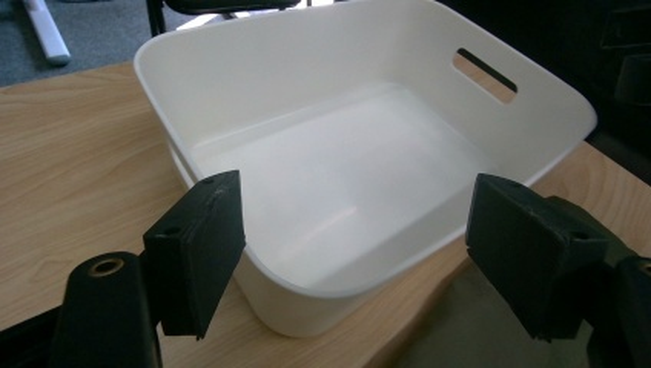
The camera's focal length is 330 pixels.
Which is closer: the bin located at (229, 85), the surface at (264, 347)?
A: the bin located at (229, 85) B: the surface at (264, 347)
B
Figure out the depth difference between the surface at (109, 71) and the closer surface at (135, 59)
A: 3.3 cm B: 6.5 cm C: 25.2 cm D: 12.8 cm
D
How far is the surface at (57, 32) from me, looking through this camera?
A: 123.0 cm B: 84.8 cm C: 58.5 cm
A
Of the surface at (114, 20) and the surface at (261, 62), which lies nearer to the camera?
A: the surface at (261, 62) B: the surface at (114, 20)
A
